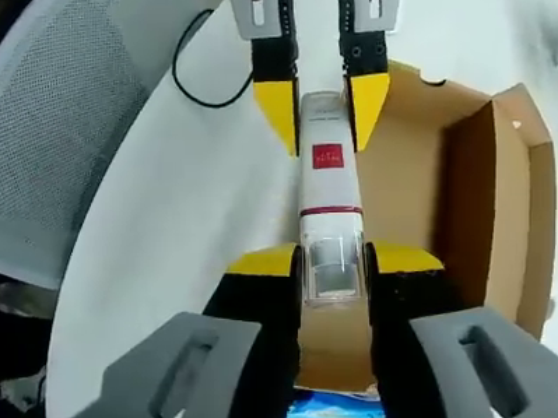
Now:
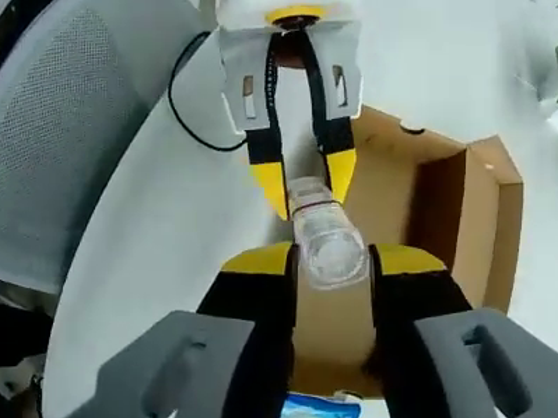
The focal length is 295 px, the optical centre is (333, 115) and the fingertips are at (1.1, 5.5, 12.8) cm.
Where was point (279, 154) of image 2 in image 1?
[290, 72]
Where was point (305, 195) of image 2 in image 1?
[321, 130]
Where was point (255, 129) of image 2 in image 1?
[263, 37]
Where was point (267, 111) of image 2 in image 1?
[280, 16]
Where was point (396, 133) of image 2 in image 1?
[416, 86]
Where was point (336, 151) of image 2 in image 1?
[364, 74]
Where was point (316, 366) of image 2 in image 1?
[343, 362]
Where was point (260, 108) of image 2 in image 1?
[272, 13]
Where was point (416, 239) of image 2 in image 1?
[444, 212]
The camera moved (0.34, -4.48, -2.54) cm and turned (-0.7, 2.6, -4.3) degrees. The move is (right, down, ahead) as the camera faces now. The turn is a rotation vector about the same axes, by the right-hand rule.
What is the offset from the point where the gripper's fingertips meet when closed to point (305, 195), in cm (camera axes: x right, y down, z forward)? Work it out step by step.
In image 1: (321, 130)
Lens distortion: small
Without the rotation = (321, 130) rotated by (0.7, -2.6, 4.3) degrees = (307, 125)
Shift in y = 125 − 195 = -70 px
Pixels from centre = 125 − 115 = 10 px
Depth = (focal length × move down − pixels from centre × move ahead) ÷ shift = (295 × (-4.48) − 10 × (-2.54)) ÷ (-70) = (-1321.6 − (-25.4)) ÷ (-70) = -1296.2 ÷ (-70) = 18.5 cm
Right of the camera = (x − centre x) × depth ÷ focal length = (305 − 333) × 18.5 ÷ 295 = -1.8 cm
Down from the camera = (y − centre y) × depth ÷ focal length = (195 − 115) × 18.5 ÷ 295 = 5.0 cm
Offset = (right, down, depth) − fingertips = (-1.8, 5.0, 18.5) − (1.1, 5.5, 12.8) = (-2.9, -0.5, 5.7) cm
If I closed now, would that point be between the fingertips? no
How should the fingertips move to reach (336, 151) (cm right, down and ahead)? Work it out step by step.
In image 1: (364, 74)
Lens distortion: small
Without the rotation = (364, 74) rotated by (0.7, -2.6, 4.3) degrees = (354, 72)
Shift in y = 72 − 151 = -79 px
Pixels from centre = 72 − 115 = -43 px
Depth = (focal length × move down − pixels from centre × move ahead) ÷ shift = (295 × (-4.48) − (-43) × (-2.54)) ÷ (-79) = (-1321.6 − 109.22) ÷ (-79) = -1430.82 ÷ (-79) = 18.1 cm
Right of the camera = (x − centre x) × depth ÷ focal length = (336 − 333) × 18.1 ÷ 295 = 0.2 cm
Down from the camera = (y − centre y) × depth ÷ focal length = (151 − 115) × 18.1 ÷ 295 = 2.2 cm
Offset = (right, down, depth) − fingertips = (0.2, 2.2, 18.1) − (1.1, 5.5, 12.8) = (-0.9, -3.3, 5.3) cm
If I closed now, would that point be between the fingertips? no
